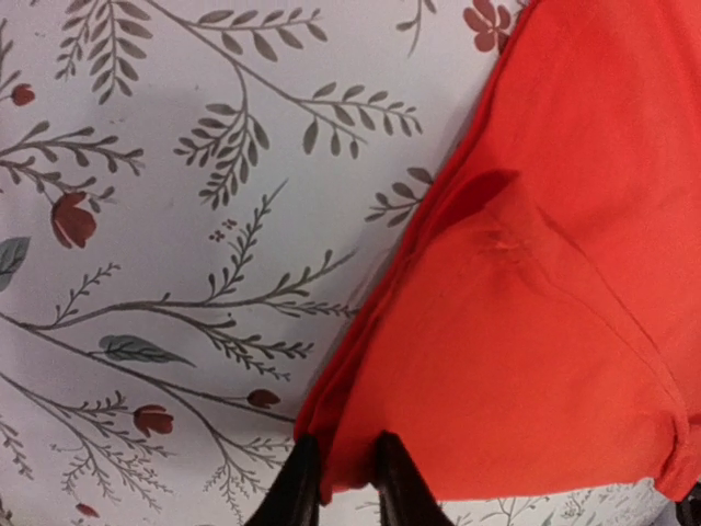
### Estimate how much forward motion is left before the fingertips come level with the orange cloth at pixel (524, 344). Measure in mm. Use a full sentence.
Along where the gripper points, the separation between its tips and the orange cloth at pixel (524, 344) is 29 mm.

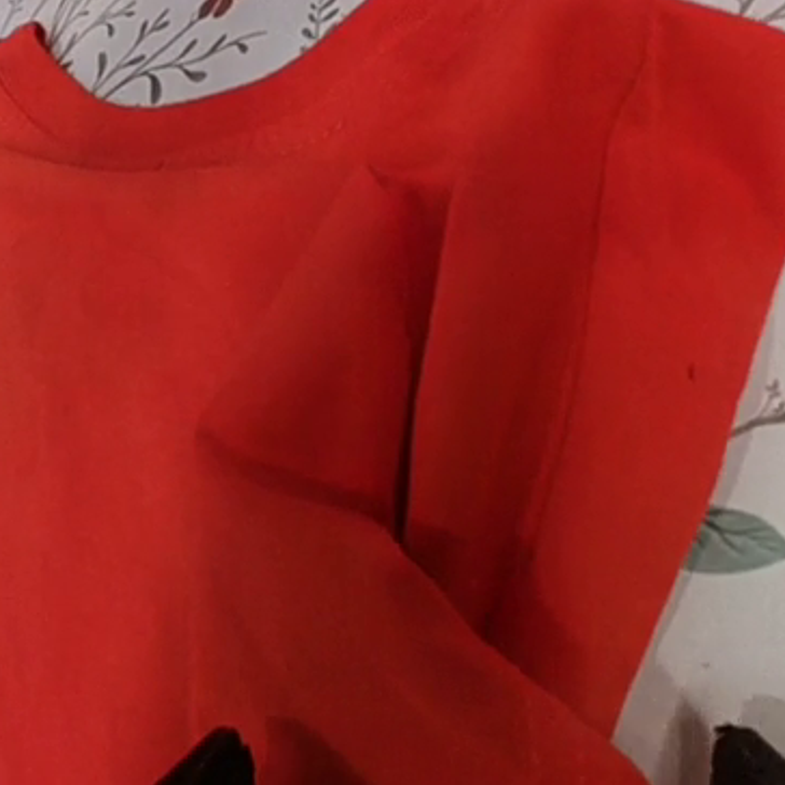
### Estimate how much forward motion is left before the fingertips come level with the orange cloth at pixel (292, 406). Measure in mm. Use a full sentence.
Along where the gripper points, the separation between its tips and the orange cloth at pixel (292, 406) is 35 mm.

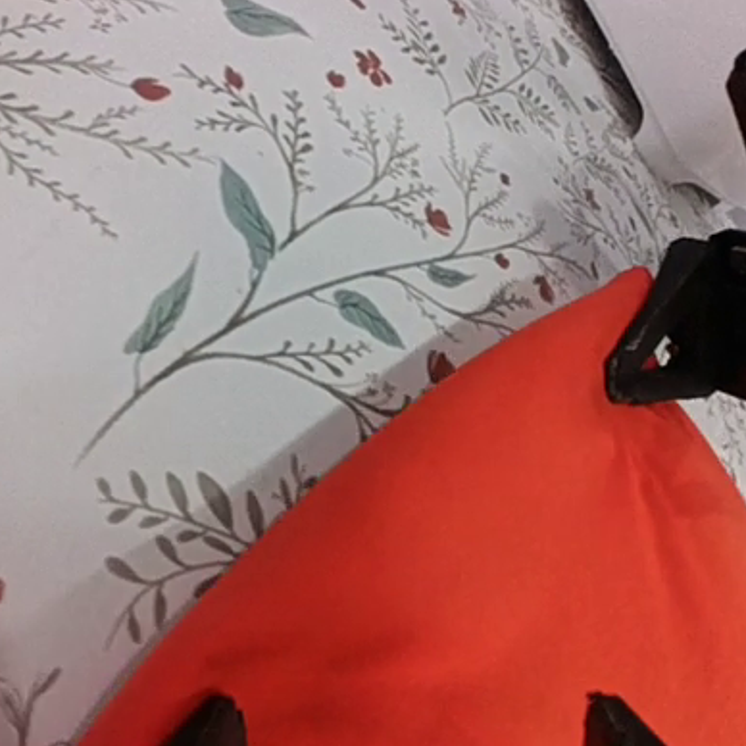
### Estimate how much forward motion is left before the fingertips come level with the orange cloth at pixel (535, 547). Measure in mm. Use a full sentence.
Along where the gripper points, the separation between its tips and the orange cloth at pixel (535, 547) is 67 mm.

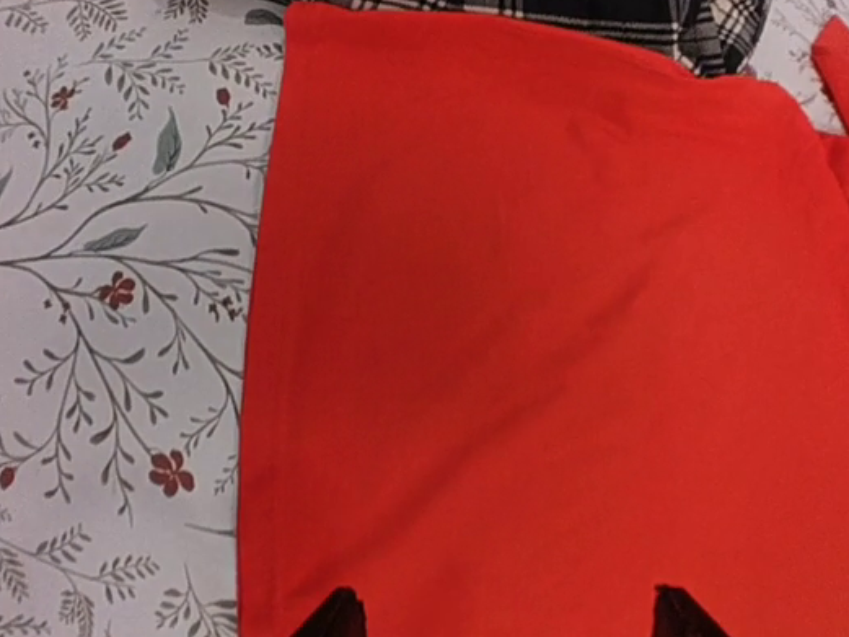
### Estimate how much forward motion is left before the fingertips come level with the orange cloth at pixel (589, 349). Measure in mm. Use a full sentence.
Along where the gripper points, the separation between its tips and the orange cloth at pixel (589, 349) is 149 mm.

